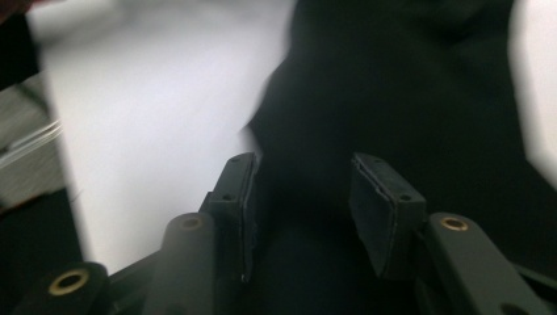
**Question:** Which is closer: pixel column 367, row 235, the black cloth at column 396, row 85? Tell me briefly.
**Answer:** Pixel column 367, row 235 is nearer the lens.

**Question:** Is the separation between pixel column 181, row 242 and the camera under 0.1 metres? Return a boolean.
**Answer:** true

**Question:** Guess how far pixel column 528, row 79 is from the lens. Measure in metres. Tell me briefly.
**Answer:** Around 0.183 metres.

